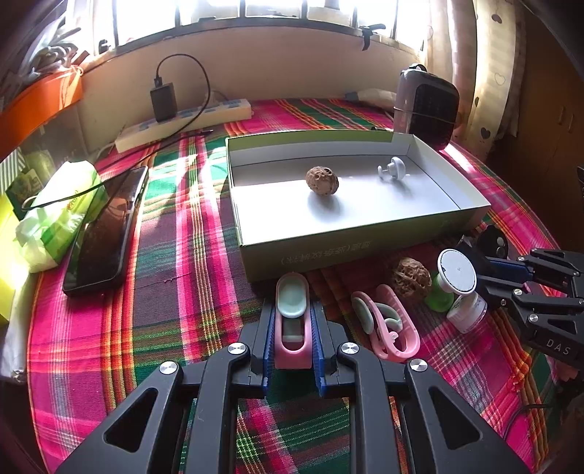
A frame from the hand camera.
Judging from the image, how far is the box at x=329, y=252 from point x=365, y=208? Report lengths in millimetres.
80 mm
Check the photo: how much farther is point x=343, y=174 than point x=162, y=202? Report lengths in millimetres.
32 mm
I need to know: is the box at x=329, y=252 over 270 mm from the camera? (Y/N)
N
Let me know the depth of point x=247, y=140. Report lengths in millimetres.
206 mm
Say whether point x=216, y=80 sits closer to the lens than point x=265, y=309 does. (Y/N)
N
Camera distance of point x=365, y=208? Report lengths in millimetres.
191 mm
Estimate how far point x=216, y=80 lies from point x=187, y=163 in the physical scene. Report lengths in millimetres.
287 mm
